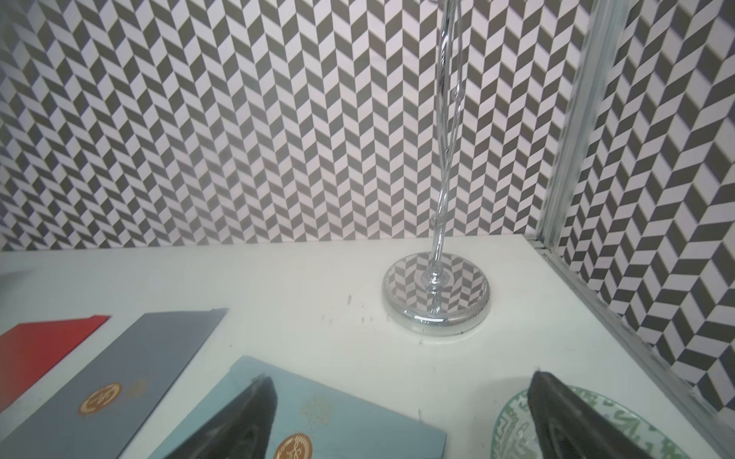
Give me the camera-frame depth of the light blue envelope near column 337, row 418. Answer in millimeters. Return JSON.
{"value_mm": 215}

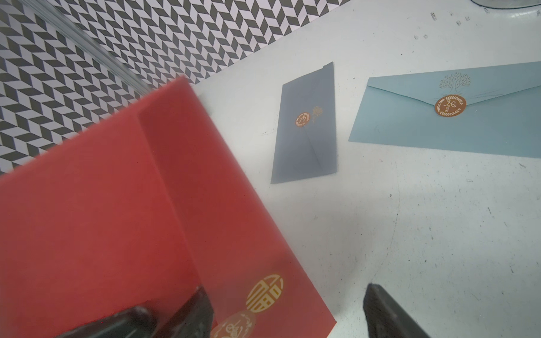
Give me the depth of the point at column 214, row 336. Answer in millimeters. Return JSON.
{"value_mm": 90}

